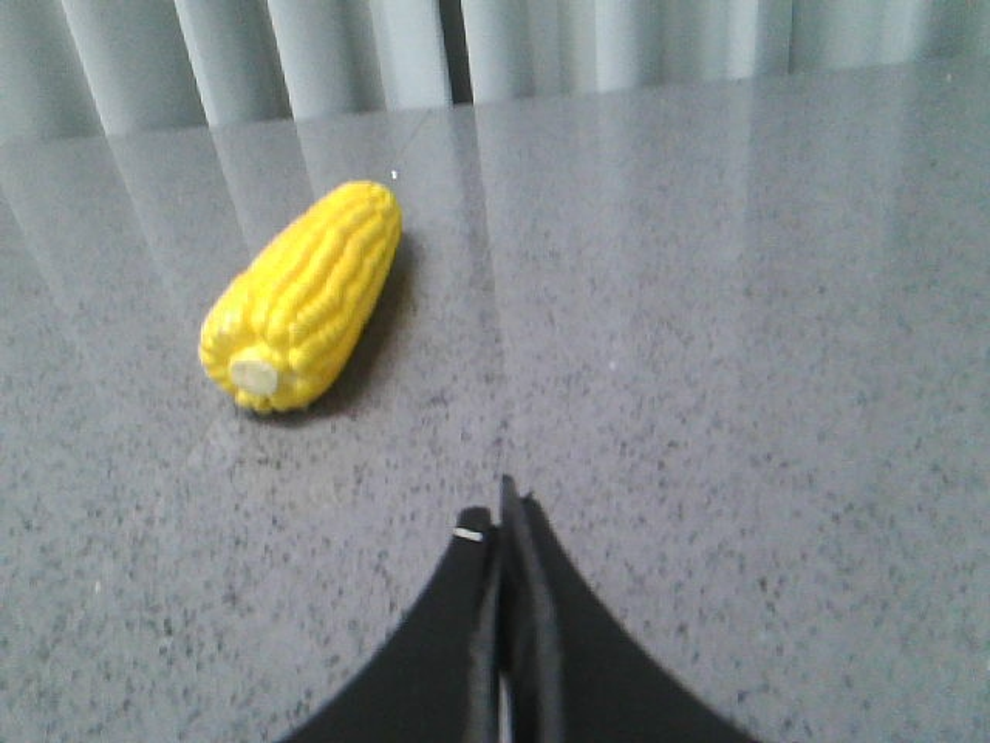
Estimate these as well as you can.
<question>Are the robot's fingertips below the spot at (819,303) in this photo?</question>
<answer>Yes</answer>
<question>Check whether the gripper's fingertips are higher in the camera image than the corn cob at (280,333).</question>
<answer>No</answer>
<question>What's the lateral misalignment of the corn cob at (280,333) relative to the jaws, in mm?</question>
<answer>Left by 75 millimetres</answer>
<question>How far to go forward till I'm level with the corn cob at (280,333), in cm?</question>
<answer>About 14.7 centimetres</answer>
